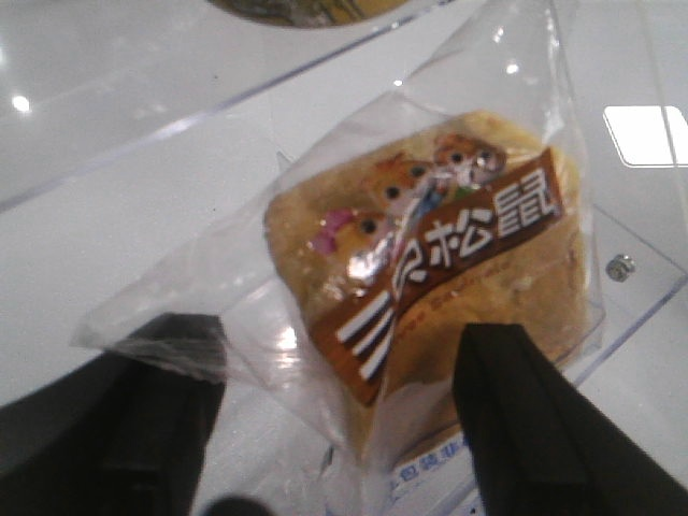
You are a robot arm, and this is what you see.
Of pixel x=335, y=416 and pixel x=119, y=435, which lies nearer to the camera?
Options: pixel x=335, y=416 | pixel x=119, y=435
pixel x=119, y=435
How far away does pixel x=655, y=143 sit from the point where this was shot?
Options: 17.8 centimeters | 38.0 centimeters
38.0 centimeters
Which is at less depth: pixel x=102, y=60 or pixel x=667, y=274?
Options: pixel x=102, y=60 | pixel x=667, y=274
pixel x=667, y=274
